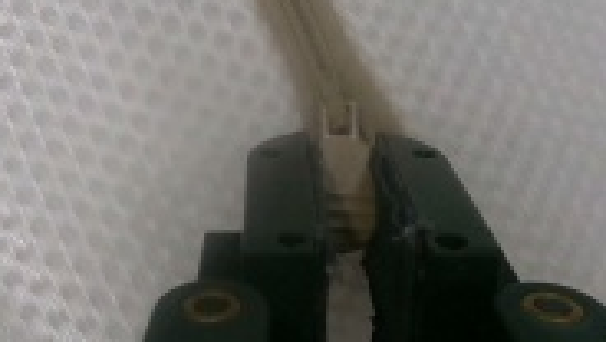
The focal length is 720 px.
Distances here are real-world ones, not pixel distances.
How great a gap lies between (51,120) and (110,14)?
0.072 feet

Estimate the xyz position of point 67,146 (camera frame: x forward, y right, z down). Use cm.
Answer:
(12.2, -4.1, -0.4)

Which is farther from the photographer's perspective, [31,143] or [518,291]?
[31,143]

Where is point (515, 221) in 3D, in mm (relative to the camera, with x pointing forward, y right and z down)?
(129, 38, 9)

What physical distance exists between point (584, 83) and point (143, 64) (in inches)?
3.23

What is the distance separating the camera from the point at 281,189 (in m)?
0.088

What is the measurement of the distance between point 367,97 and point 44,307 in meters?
0.063

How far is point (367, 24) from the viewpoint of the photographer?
12.8cm

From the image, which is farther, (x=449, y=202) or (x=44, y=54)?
(x=44, y=54)

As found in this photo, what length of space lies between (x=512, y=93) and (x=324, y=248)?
0.226 ft

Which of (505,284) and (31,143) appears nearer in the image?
(505,284)

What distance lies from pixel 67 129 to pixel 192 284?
0.059 meters

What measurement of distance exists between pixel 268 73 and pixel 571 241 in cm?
6.2

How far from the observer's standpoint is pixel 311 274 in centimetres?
7.6

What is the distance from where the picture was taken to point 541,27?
139mm

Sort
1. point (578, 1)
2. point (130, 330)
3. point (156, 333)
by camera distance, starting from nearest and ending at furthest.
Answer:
point (156, 333), point (130, 330), point (578, 1)

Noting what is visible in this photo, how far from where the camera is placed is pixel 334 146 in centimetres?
10.0

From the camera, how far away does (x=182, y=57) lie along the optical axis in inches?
5.03

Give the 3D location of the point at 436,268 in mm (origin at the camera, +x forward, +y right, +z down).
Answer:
(75, 14, 10)

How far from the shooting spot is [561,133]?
0.134 m

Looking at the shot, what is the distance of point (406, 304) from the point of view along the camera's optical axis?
0.258 ft

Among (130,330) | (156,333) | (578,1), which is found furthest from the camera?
(578,1)

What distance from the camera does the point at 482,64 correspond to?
5.33 inches
